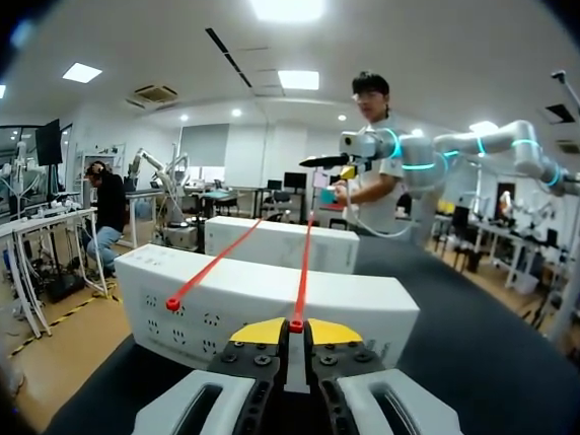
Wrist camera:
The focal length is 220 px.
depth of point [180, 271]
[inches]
6.4 in.
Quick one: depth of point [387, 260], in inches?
23.0 in.
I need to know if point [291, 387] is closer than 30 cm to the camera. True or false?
True.
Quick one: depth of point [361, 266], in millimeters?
523 mm.
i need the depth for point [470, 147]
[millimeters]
603 mm.
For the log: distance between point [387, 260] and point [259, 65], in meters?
2.953 m.
